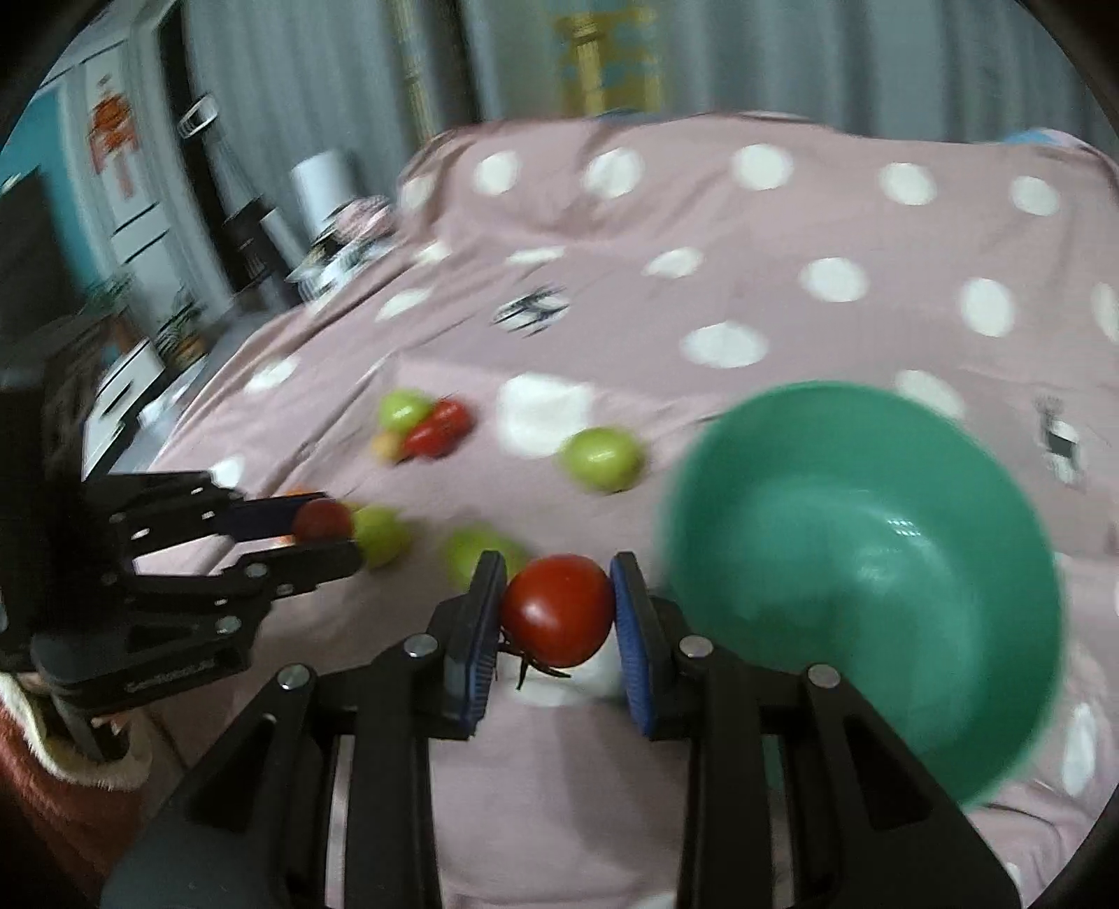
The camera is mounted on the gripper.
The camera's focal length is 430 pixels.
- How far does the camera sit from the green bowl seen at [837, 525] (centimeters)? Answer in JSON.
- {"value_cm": 20.5}
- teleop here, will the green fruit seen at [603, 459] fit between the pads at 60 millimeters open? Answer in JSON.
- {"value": true}
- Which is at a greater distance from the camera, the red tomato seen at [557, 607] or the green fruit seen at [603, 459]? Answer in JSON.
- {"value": "green fruit"}
